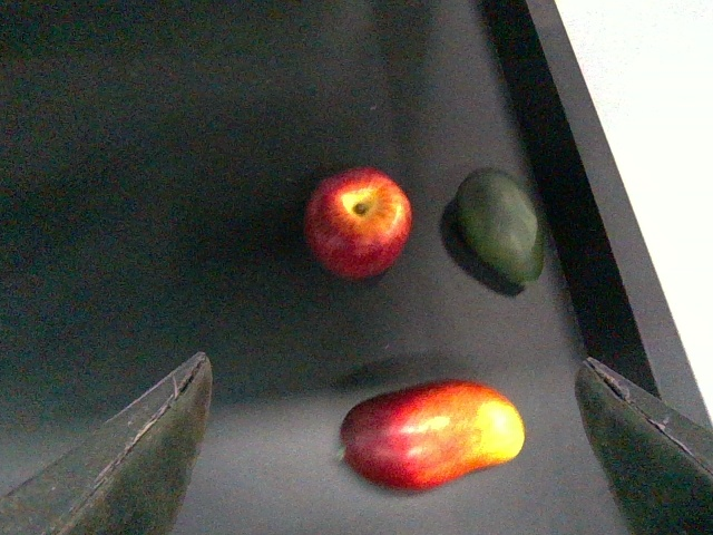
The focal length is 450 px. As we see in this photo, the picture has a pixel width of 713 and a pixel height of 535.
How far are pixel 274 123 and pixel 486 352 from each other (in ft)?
0.920

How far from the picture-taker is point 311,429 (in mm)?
323

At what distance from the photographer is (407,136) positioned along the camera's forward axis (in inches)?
16.37

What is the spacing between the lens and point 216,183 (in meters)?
0.394

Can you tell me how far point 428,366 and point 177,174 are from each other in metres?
0.274

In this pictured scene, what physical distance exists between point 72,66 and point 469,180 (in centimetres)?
40.3

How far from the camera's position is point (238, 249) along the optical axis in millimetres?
372

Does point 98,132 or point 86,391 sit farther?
point 98,132

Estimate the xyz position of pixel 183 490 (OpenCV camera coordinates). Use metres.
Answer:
(-0.035, 0.044, 0.088)

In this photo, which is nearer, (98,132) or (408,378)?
(408,378)

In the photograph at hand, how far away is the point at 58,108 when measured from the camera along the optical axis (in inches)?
16.50

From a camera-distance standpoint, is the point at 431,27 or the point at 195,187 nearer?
the point at 195,187

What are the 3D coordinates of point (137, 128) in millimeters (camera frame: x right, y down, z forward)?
(-205, -135, 413)

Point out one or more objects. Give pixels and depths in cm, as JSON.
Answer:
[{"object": "apple", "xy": [357, 221], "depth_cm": 31.0}, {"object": "dark green fruit", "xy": [500, 226], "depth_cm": 33.4}, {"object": "red-yellow oblong fruit", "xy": [433, 433], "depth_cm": 27.5}]

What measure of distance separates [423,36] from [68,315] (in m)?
0.426

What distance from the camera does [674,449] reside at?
0.072m

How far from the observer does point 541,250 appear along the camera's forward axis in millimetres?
336

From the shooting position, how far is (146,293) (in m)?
0.358
